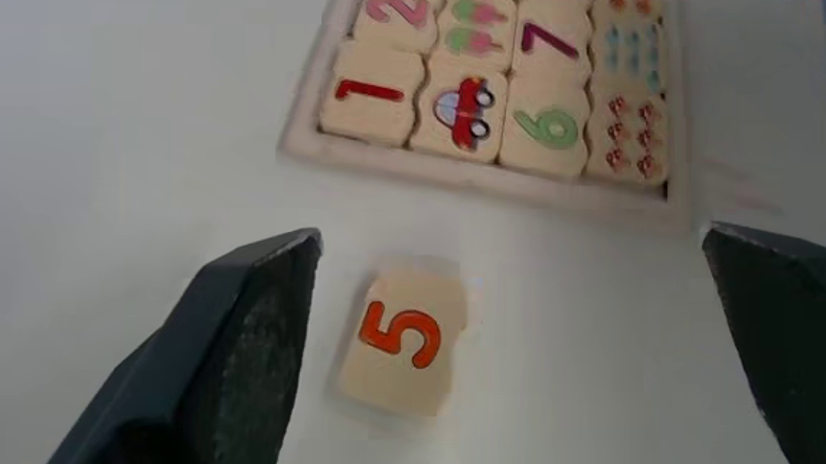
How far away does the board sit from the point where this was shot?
Somewhere near 18 cm.
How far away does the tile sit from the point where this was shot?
Somewhere near 15 cm.
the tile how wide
It measures about 3 cm.
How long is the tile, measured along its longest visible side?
Probably 4 cm.
